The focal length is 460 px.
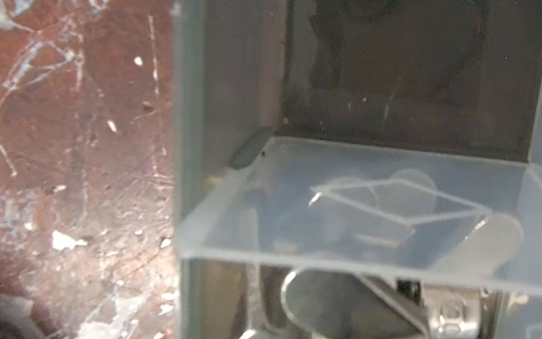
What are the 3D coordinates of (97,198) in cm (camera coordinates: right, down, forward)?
(-4.5, 0.6, 14.6)

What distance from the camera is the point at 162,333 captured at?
158 millimetres

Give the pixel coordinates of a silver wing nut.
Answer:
[366, 321]

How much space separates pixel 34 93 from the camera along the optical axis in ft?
0.458

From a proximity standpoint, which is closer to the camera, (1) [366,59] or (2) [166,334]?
(1) [366,59]

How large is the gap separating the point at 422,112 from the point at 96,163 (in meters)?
0.090

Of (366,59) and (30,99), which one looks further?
(30,99)

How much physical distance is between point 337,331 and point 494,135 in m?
0.061

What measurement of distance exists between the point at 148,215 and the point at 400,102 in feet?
0.253

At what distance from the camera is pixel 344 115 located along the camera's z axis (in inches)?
4.68

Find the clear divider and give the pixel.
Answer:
(389, 201)

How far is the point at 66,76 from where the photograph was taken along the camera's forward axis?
0.136 m

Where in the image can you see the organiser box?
(187, 47)

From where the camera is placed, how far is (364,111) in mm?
117

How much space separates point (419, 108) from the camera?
0.372ft

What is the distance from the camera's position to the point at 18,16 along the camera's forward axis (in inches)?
5.24

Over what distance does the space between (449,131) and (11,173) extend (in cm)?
12.0

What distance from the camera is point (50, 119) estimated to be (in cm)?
14.1

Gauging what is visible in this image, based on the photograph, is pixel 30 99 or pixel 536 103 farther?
pixel 30 99

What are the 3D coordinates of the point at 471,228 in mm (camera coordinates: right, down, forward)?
(37, 11, 80)
